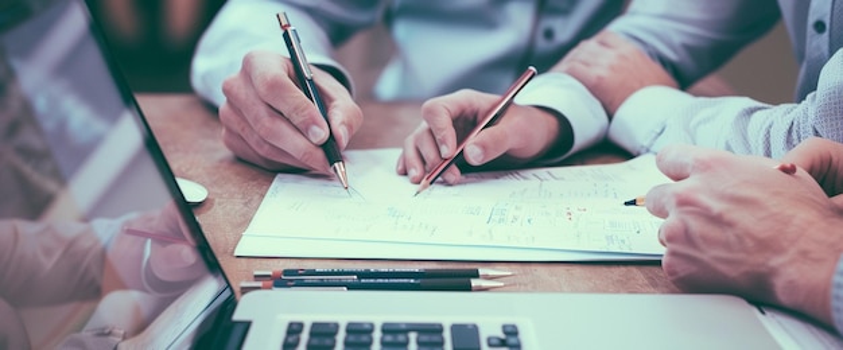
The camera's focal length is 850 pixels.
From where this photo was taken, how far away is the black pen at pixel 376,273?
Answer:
49.2 centimeters
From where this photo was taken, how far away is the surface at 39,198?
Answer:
39.1 centimeters
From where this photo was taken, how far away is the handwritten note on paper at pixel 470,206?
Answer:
57.7 centimeters
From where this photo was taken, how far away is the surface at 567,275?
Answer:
51.0 centimeters
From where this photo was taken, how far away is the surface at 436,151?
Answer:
62.6 centimeters
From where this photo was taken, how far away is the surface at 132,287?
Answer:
43.1 centimeters
